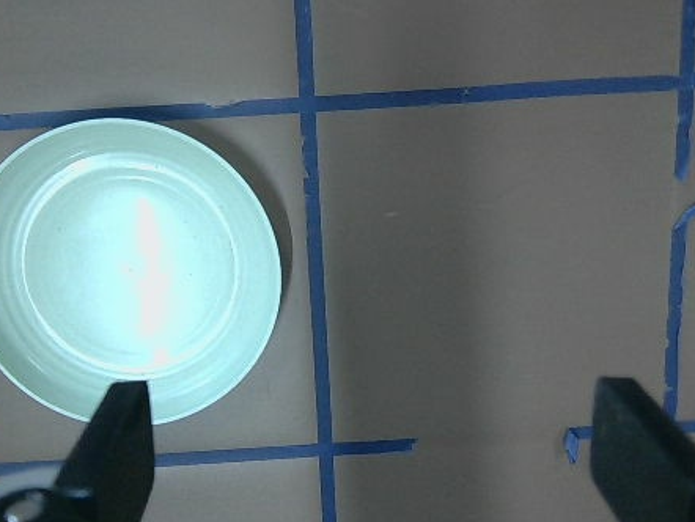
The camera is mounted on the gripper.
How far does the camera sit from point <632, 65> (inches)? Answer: 18.2in
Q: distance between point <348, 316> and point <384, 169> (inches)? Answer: 4.0in
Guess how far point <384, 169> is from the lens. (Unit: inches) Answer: 18.4in
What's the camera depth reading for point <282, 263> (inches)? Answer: 18.9in
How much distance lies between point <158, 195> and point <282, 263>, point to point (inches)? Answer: 3.6in
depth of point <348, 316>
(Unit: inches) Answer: 19.4in
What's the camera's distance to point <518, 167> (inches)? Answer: 18.6in
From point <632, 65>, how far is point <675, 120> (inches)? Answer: 1.8in
